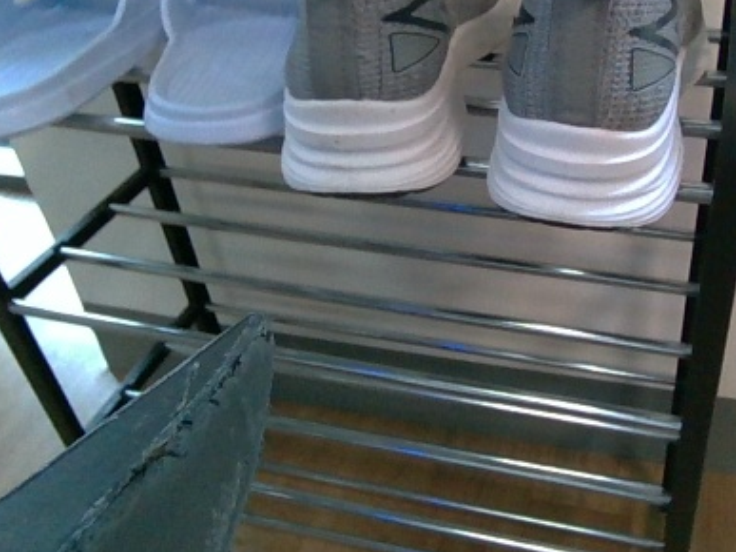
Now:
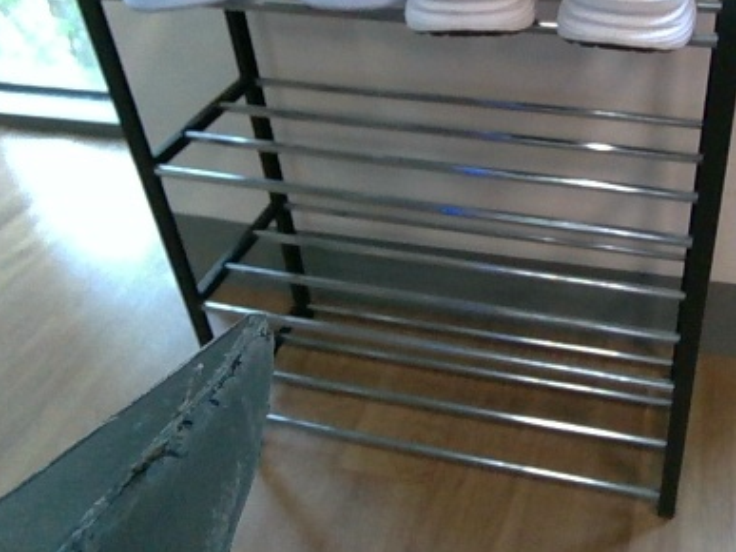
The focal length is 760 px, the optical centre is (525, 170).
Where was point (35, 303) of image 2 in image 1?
hidden
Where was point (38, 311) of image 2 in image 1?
hidden
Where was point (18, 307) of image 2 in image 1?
hidden
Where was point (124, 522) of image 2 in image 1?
on the gripper
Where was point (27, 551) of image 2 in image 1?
on the gripper
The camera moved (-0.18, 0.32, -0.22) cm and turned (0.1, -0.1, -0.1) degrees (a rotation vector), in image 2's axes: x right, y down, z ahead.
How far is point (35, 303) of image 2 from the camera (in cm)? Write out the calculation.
In image 1: hidden, so can't triangulate
Depth: about 103.7 cm
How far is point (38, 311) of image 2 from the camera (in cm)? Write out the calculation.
In image 1: hidden, so can't triangulate
Depth: about 102.6 cm
